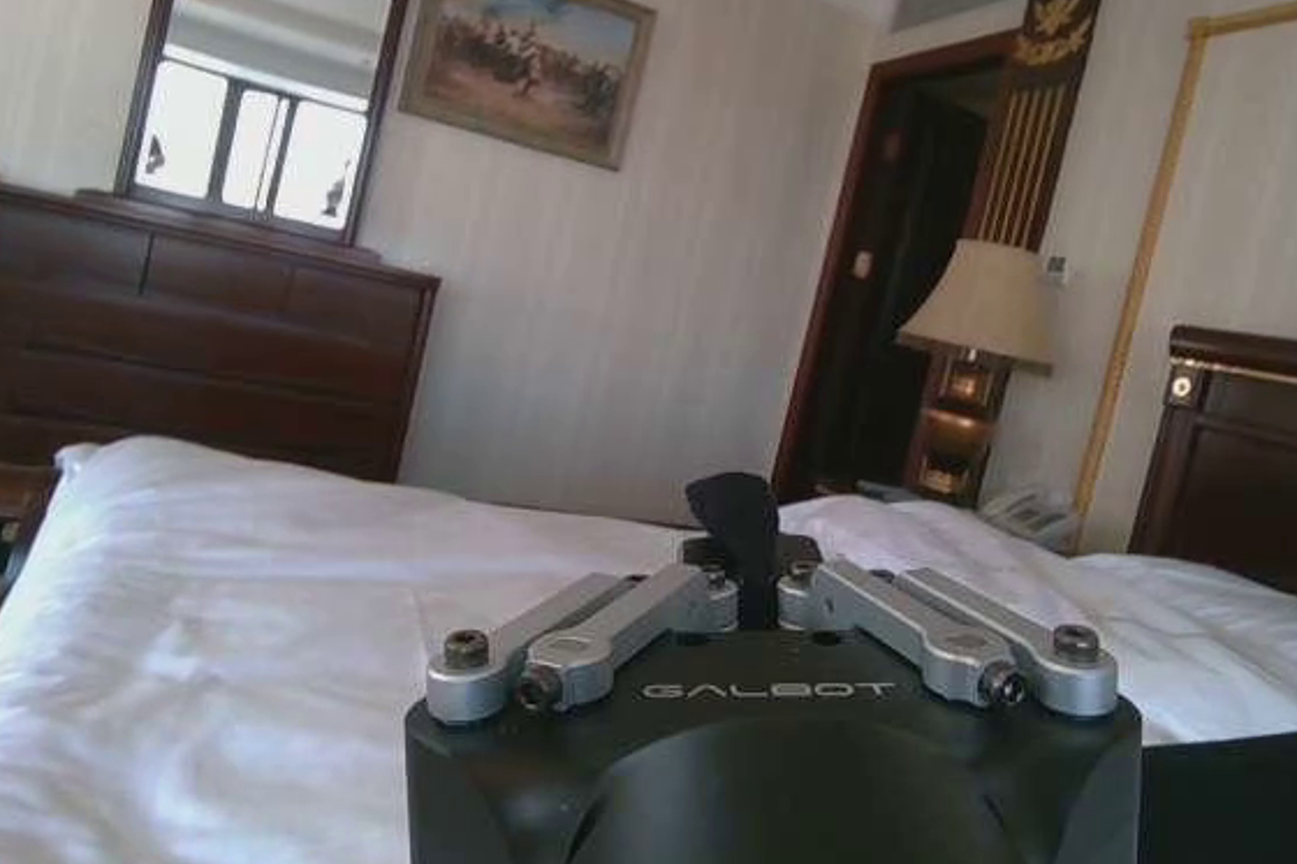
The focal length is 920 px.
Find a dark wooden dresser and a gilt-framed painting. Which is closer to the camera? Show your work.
Dark wooden dresser: at (110, 318), depth ≈ 238.2 cm
Gilt-framed painting: at (526, 54), depth ≈ 317.8 cm
Comparison: 238.2 < 317.8
Answer: dark wooden dresser
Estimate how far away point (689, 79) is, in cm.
344.6
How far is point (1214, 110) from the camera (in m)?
2.273
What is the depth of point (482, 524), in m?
1.172
